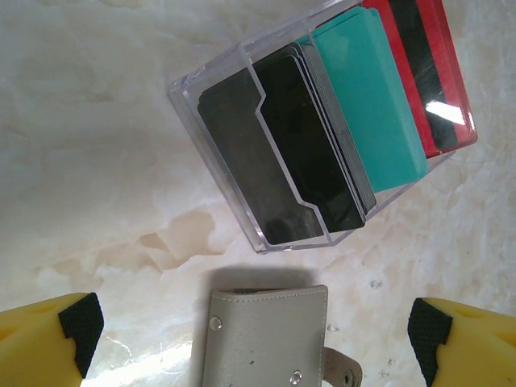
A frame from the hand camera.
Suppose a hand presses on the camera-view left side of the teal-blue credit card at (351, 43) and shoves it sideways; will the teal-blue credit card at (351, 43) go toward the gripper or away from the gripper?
away from the gripper

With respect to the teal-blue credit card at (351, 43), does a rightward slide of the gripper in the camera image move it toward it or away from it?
toward it

